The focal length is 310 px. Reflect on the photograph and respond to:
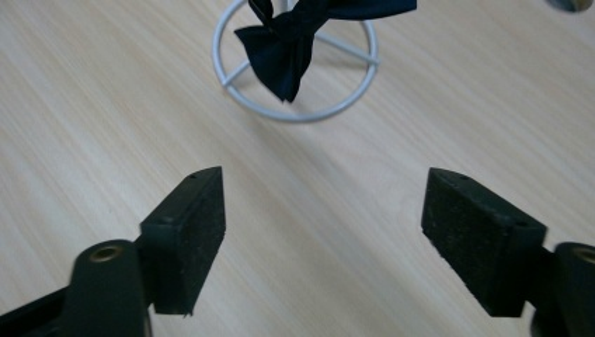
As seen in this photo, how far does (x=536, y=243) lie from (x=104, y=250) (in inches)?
3.68

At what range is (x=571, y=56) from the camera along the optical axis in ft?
0.853

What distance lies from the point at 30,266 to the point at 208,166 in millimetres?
132

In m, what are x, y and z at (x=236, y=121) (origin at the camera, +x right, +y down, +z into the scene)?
(-0.046, -0.036, 0.235)

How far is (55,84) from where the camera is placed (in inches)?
9.43

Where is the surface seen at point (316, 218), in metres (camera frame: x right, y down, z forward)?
(0.014, 0.035, 0.215)

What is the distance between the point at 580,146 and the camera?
23.7cm

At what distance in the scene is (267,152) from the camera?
8.97 inches

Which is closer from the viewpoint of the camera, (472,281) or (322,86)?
(472,281)

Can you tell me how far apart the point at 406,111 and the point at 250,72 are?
0.423 ft

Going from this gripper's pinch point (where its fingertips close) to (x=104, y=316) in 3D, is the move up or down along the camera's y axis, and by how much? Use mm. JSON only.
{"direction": "down", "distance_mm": 17}

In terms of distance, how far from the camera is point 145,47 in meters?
0.252

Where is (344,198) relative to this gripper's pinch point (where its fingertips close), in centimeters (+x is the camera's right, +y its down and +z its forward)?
(2.5, 1.5, 10.7)

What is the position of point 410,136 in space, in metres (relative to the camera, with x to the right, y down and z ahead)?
(0.087, -0.024, 0.235)

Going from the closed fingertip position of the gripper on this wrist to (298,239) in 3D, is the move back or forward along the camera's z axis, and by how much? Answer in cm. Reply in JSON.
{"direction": "forward", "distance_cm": 9.8}

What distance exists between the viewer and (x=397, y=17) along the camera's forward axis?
268 millimetres

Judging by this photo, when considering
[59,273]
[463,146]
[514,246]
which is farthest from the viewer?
[463,146]

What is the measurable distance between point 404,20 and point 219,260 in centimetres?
25.0

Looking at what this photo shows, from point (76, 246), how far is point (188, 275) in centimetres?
18.6

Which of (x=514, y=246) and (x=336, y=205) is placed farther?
(x=336, y=205)

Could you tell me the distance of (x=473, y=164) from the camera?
0.753 ft

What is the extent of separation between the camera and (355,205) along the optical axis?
0.218 metres

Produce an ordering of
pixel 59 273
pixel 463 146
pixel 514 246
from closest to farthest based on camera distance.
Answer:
pixel 514 246 < pixel 59 273 < pixel 463 146

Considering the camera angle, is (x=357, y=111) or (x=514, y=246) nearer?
(x=514, y=246)

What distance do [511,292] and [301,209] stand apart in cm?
15.4

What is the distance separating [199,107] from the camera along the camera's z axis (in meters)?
0.237

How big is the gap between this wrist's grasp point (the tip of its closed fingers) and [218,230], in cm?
4.0
